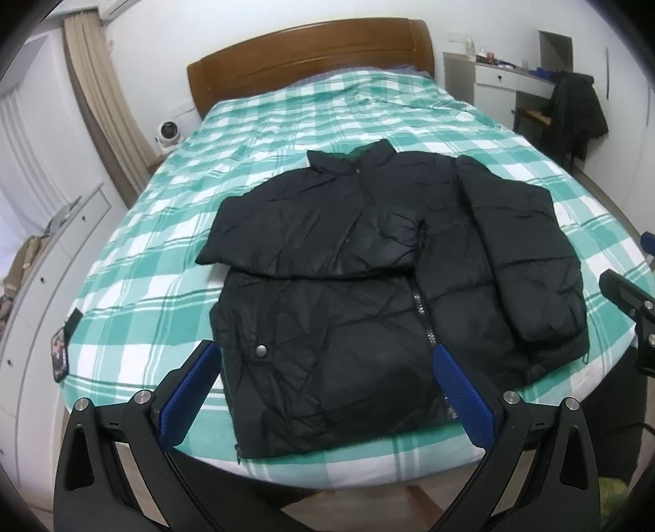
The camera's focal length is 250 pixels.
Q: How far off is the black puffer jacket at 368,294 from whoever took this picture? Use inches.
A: 11.5 inches
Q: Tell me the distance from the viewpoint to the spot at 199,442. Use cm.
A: 24.6 centimetres
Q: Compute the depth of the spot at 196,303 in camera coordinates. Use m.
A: 0.394 metres
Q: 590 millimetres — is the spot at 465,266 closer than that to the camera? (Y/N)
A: Y
